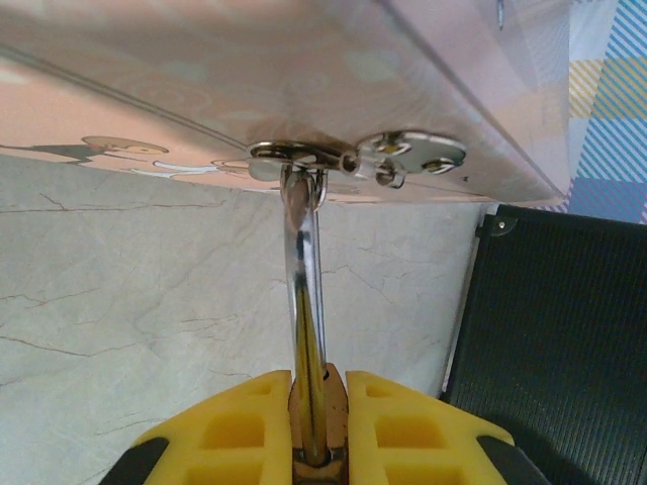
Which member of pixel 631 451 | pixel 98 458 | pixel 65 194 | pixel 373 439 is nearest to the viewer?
pixel 373 439

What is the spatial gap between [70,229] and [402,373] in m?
0.33

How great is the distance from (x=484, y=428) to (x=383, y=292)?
24.6 cm

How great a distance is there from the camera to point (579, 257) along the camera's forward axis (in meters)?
0.40

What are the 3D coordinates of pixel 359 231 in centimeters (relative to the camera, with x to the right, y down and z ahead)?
(2.7, -0.8, 26.0)

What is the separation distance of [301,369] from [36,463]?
0.12 m

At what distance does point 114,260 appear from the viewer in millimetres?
135

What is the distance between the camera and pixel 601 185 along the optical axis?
569 mm

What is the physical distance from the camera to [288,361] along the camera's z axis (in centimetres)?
22.7

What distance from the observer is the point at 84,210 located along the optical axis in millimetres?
123

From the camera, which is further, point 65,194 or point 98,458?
point 98,458

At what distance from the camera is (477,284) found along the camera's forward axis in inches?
18.33

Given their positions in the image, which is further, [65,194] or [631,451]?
[631,451]

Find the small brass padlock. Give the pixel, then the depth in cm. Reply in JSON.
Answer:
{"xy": [338, 404], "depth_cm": 7.5}

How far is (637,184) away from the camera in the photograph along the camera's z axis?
545 millimetres

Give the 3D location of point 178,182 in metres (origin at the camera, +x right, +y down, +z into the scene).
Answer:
(-0.052, -0.023, 0.148)

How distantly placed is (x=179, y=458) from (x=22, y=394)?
0.10 metres

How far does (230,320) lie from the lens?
18.4cm

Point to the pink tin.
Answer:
(182,71)
